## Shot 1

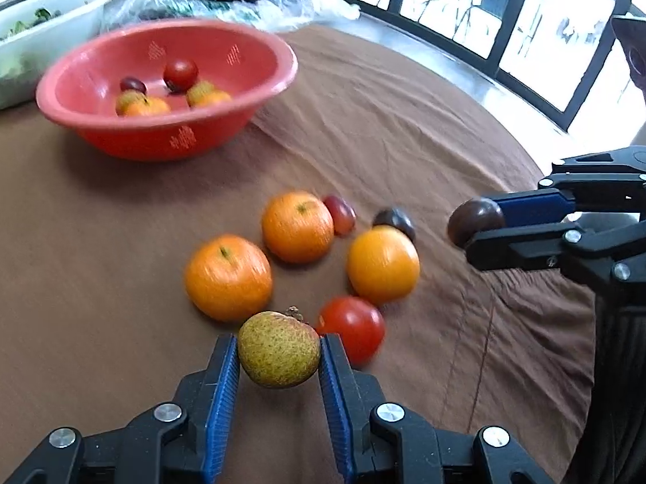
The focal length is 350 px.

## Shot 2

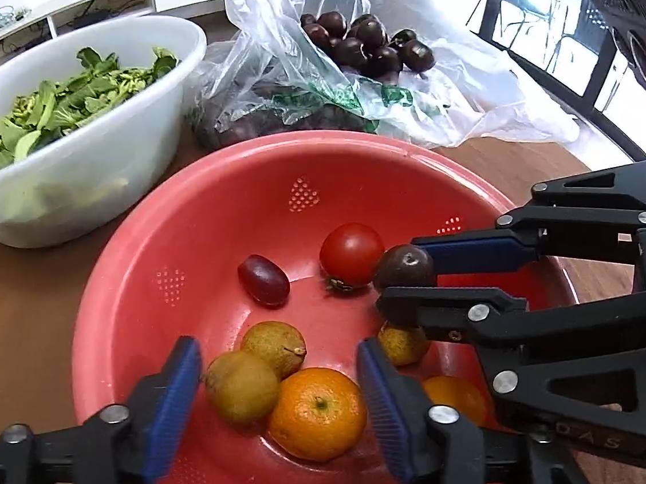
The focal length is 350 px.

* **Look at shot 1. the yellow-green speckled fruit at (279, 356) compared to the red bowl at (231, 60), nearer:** the yellow-green speckled fruit
